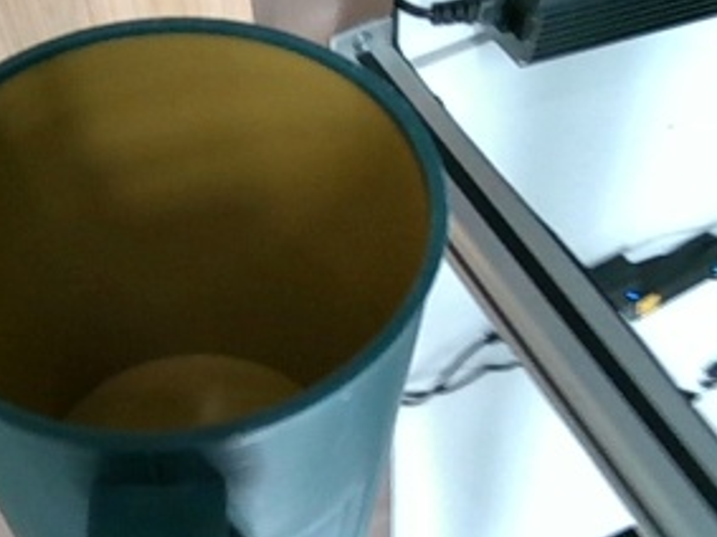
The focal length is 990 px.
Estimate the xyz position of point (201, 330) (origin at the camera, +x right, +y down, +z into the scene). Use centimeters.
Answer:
(-3.4, 1.3, 20.9)

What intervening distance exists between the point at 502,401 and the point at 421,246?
976 millimetres

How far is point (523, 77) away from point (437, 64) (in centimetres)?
8.3

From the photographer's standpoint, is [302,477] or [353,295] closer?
[302,477]

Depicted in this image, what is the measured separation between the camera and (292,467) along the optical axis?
0.416 feet

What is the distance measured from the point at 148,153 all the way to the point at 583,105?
0.643 m

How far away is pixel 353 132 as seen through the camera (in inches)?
6.27

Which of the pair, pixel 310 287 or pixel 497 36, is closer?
pixel 310 287

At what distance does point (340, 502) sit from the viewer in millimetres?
147

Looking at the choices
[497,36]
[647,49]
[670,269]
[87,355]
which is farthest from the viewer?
[670,269]

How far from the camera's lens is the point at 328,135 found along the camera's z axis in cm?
16.3

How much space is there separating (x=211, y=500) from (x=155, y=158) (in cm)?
7.6

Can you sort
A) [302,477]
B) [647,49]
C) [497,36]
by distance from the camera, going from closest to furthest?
[302,477] → [497,36] → [647,49]

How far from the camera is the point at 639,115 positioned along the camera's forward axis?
82.2 centimetres

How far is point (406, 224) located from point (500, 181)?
0.397 meters

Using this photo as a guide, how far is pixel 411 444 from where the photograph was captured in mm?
1072

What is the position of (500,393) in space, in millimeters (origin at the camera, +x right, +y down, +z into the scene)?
(150, 136, 1083)

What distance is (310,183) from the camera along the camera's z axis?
0.171 metres

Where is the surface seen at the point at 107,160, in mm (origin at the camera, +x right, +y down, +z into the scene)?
(-44, -19, 170)

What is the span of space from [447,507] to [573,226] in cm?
50.0

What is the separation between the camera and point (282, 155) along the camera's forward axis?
0.171m

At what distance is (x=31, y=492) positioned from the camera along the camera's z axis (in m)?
0.127

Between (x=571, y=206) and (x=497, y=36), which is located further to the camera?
(x=571, y=206)
